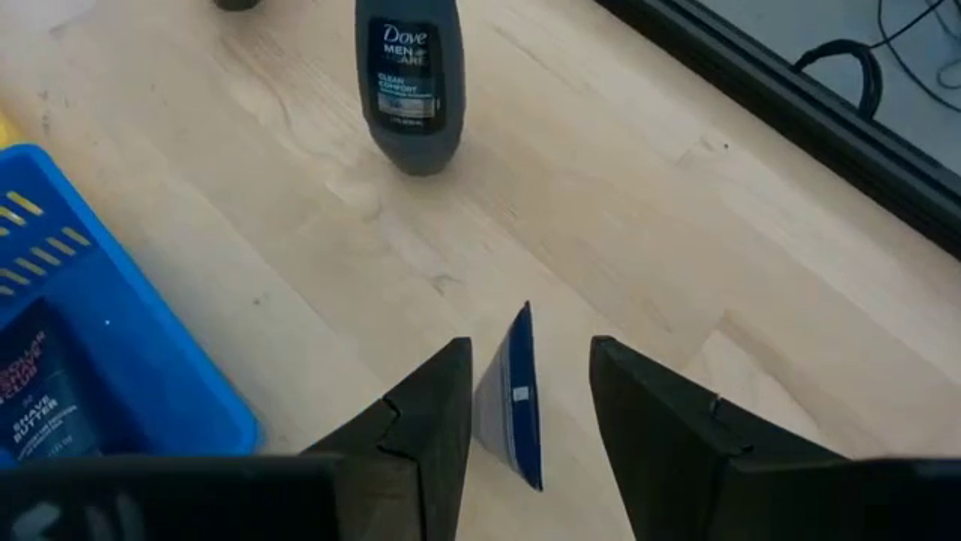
Query: Give the up/down error between the gripper's forward axis and the thin blue sachet @ (512, 388), measured in the wrist camera view. Measure in centimeters.
Result: Jog 1.6 cm down.
Query: How much more must the gripper move forward for its fingers to be level with the blue basket @ (68, 265), in centimeters?
Result: 11.3 cm ahead.
Query: In which direction and by how much should the end effector translate sideways to align with the label @ (406, 62), in centimeters?
Result: My estimate is 4.0 cm left.
Query: Is the dark bottle @ (409, 29) inside 5 cm of the manipulator's finger tips?
Result: No.
